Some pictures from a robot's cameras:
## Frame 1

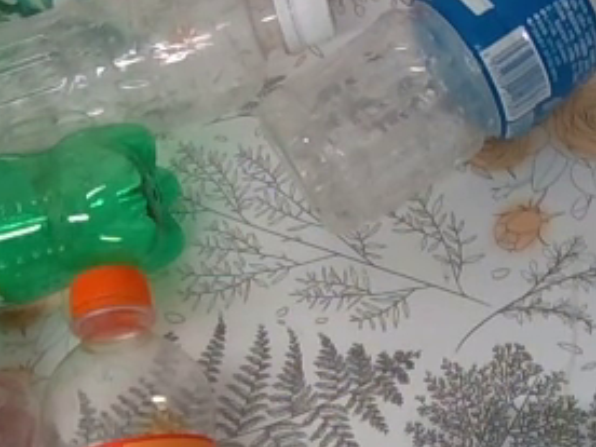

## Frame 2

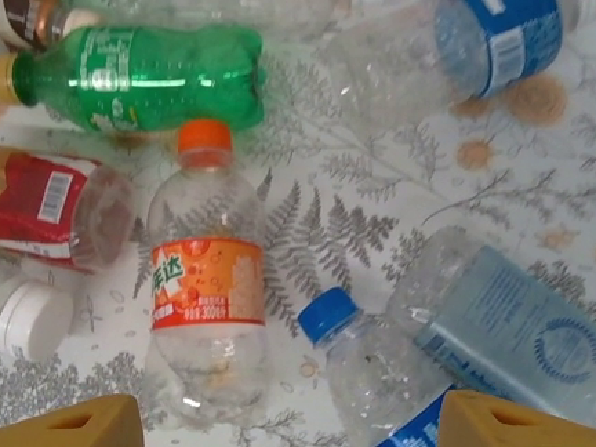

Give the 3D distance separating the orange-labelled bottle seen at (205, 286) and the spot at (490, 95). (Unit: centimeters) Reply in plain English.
Just about 20 cm.
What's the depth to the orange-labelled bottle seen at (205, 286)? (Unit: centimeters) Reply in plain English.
It's about 25 cm away.
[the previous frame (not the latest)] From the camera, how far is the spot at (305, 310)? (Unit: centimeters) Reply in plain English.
I'd estimate 34 cm.
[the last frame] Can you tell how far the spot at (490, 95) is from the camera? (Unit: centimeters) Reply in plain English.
I'd estimate 32 cm.
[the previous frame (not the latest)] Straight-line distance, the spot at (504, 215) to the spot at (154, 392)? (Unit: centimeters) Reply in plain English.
15 cm or so.
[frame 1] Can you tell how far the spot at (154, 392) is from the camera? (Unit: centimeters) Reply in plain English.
Looks like 30 cm.
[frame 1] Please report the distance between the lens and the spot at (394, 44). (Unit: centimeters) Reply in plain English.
Somewhere near 30 cm.
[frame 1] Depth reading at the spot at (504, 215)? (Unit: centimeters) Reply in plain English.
Close to 34 cm.
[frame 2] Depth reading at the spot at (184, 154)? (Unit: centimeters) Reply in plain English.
Roughly 30 cm.
